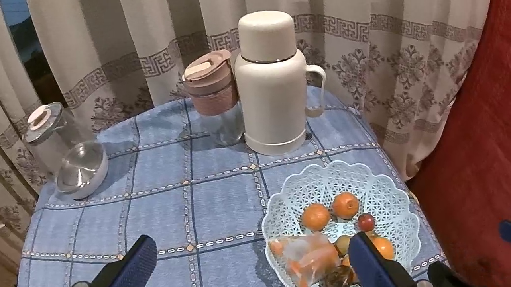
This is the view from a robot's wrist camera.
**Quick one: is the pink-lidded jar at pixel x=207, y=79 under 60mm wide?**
no

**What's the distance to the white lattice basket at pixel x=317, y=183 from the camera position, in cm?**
Somewhere near 36.9cm.

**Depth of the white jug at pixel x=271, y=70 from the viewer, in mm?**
The depth is 342mm.

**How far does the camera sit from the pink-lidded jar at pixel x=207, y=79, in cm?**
36.5cm, roughly.

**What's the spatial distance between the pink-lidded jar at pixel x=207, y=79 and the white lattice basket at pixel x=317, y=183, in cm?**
About 23.7cm apart.

